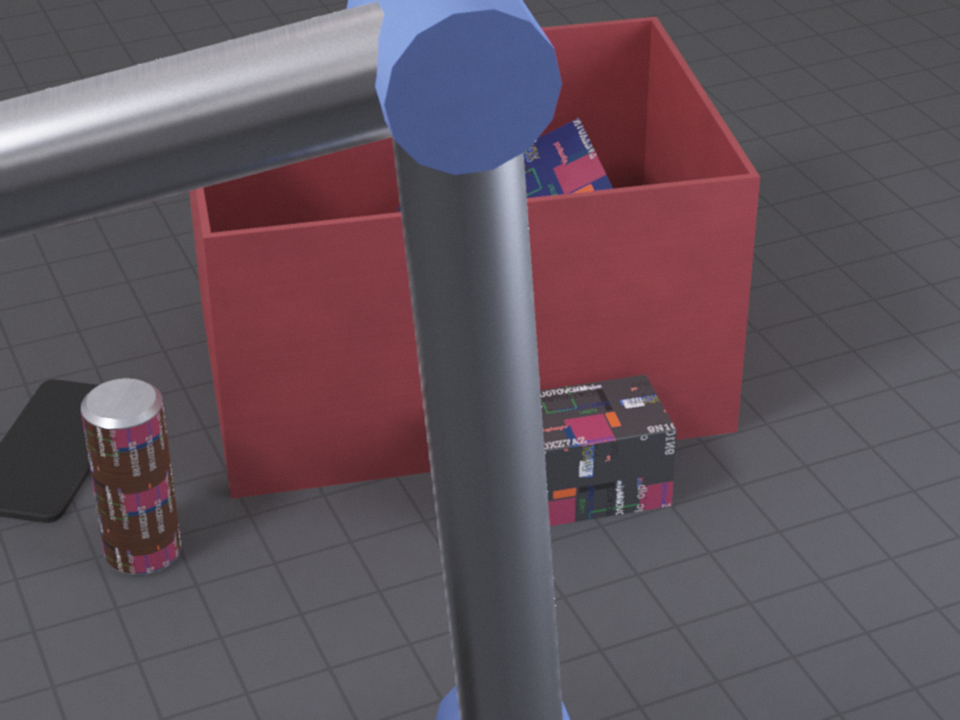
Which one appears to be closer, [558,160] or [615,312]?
[615,312]

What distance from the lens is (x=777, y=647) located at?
124.4 cm

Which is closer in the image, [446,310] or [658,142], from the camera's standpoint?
[446,310]

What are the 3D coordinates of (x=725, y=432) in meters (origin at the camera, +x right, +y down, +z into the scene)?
(0.184, 0.054, 1.430)

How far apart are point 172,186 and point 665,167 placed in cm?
80.5

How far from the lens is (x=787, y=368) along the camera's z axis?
4.916 ft

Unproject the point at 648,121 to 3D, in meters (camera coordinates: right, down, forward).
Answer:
(0.137, -0.195, 1.555)

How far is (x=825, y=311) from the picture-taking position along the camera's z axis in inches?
61.56

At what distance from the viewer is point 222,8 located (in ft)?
6.71

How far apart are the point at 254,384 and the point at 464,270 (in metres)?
0.53

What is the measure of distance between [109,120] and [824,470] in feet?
2.55

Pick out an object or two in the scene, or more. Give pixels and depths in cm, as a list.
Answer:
- phone [45, 454]: 140.2 cm

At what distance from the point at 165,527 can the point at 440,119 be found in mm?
610

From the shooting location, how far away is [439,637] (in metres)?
1.25

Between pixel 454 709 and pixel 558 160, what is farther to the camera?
pixel 558 160

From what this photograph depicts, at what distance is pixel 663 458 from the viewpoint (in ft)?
4.38

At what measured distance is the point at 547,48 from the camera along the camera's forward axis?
74.5 cm

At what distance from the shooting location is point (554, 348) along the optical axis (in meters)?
1.35
